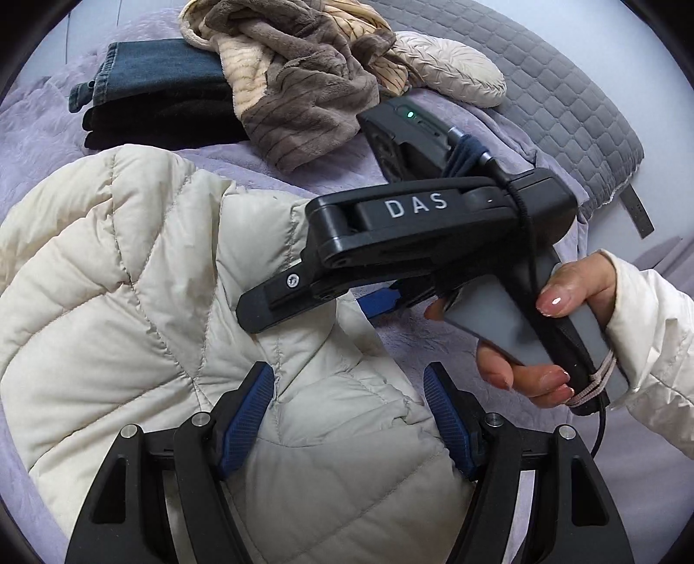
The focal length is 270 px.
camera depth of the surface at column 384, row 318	223 millimetres
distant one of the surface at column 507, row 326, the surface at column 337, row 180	the surface at column 337, row 180
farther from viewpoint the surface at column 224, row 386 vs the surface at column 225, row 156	the surface at column 225, row 156
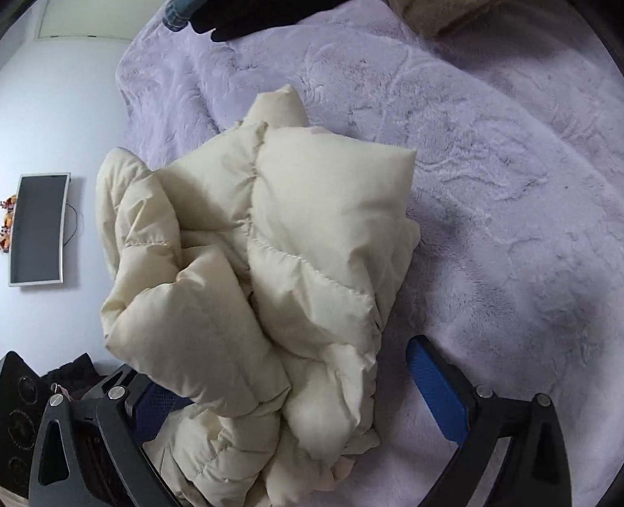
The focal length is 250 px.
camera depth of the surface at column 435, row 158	99 millimetres
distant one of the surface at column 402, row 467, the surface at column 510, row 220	the surface at column 402, row 467
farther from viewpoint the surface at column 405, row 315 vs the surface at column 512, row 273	the surface at column 405, row 315
